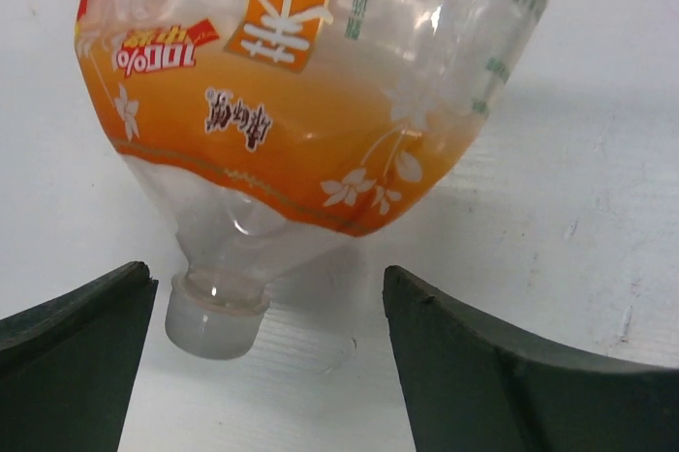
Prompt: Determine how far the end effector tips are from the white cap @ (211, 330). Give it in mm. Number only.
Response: 32

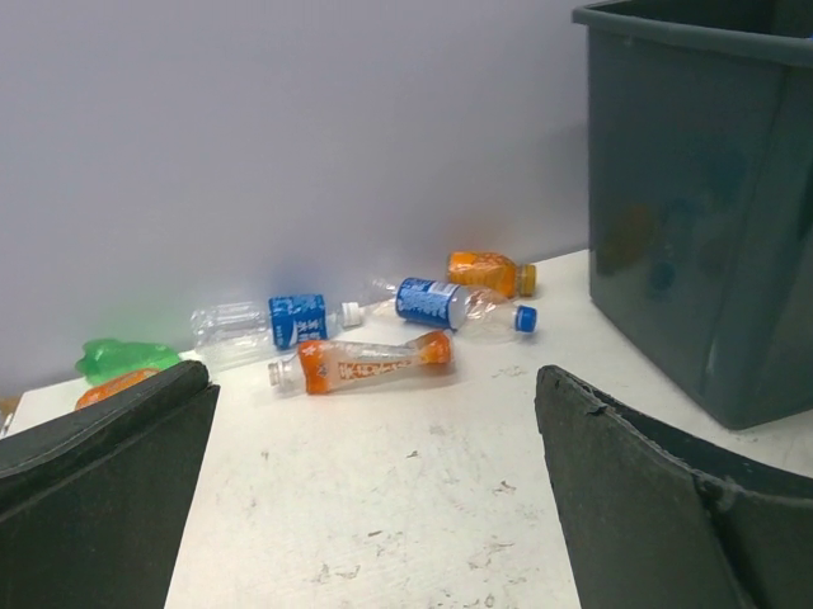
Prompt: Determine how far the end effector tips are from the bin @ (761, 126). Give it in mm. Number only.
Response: 366

